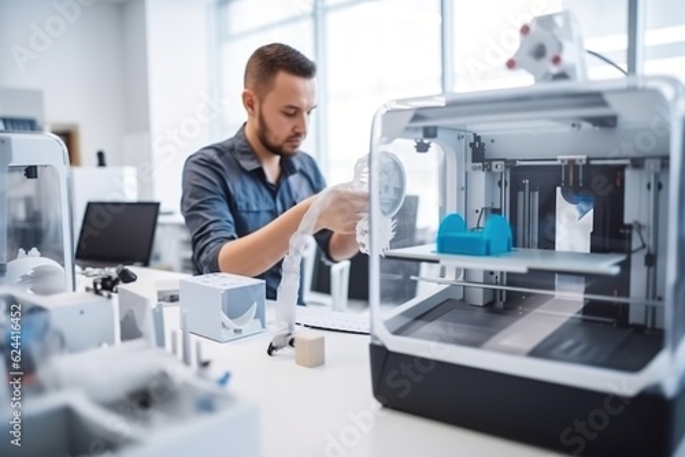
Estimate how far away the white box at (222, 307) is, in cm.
125.7
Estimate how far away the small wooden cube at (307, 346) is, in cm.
111.1
